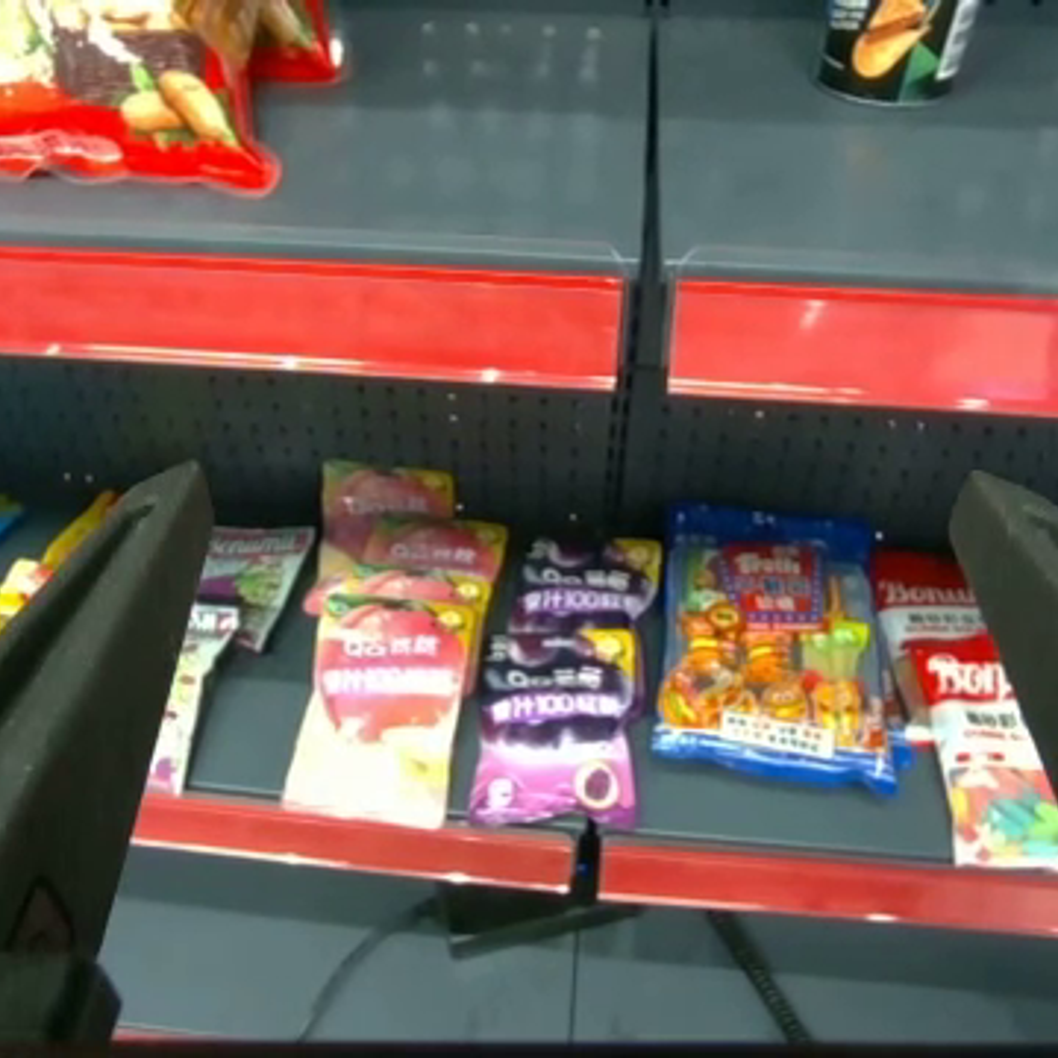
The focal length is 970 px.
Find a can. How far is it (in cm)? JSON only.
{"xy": [906, 74], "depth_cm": 44.3}
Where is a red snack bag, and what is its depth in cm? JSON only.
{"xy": [89, 89], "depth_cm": 39.2}
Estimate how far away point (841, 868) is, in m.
0.613
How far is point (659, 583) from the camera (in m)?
0.764
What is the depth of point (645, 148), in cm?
42.1
